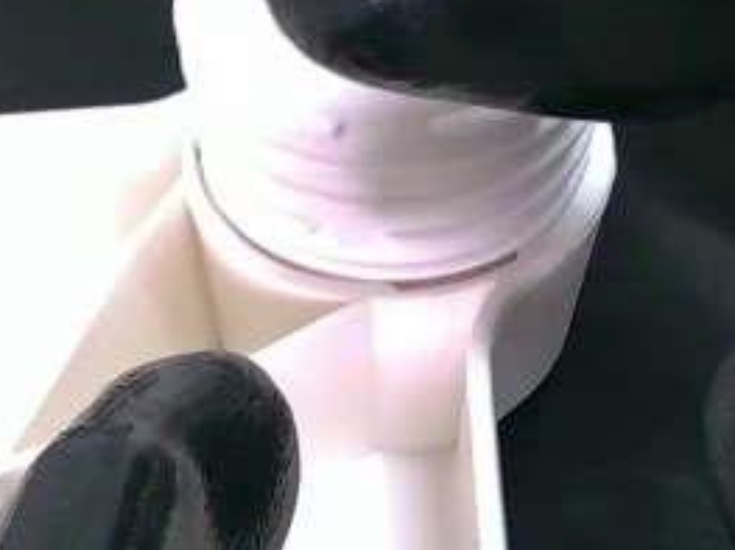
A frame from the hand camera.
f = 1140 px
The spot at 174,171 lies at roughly 17.2 cm from the camera.
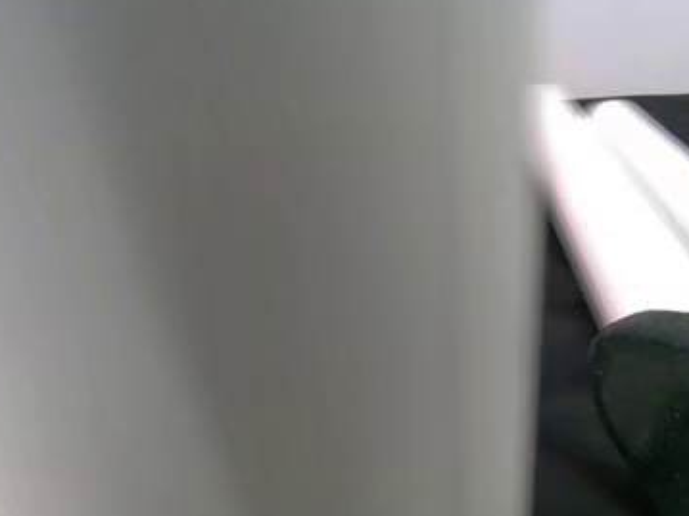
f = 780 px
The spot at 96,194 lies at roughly 7.2 cm from the camera.
